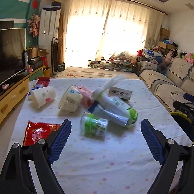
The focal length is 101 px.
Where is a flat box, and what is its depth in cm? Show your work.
Location: (120, 92)
Opposite edges: (109, 90), (131, 96)
Apparent span = sqrt((131 - 109)^2 + (96 - 90)^2) = 23 px
Actual span ≈ 7.4 cm
Depth = focal length * actual span / apparent span = 101 * 7.4 / 23 = 32.5 cm
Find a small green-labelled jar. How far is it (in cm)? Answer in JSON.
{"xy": [94, 124], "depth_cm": 23.7}
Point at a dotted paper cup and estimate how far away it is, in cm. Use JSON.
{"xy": [43, 95], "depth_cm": 29.7}
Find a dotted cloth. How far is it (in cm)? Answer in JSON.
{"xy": [105, 159], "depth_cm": 20.2}
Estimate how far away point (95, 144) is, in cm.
23.5
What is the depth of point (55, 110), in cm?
31.6
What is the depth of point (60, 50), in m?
2.393
